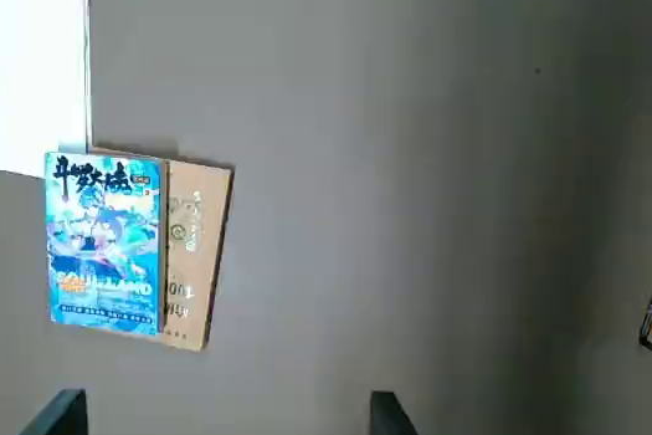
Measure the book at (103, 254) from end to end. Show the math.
Real size ≈ 21.0 cm
Edges: (103, 326), (105, 155)
Apparent size = √((105 - 103)² + (326 - 155)²) = 171 px
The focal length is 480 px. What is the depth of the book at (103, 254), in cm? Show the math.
Depth = focal length × real size / apparent size = 480 × 21.0 / 171 = 58.9 cm
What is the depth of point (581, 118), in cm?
51.2
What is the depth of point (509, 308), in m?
0.569
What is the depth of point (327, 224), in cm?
57.0
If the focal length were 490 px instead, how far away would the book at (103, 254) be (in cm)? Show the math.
Depth = focal length × real size / apparent size = 490 × 21.0 / 171 = 60.2 cm
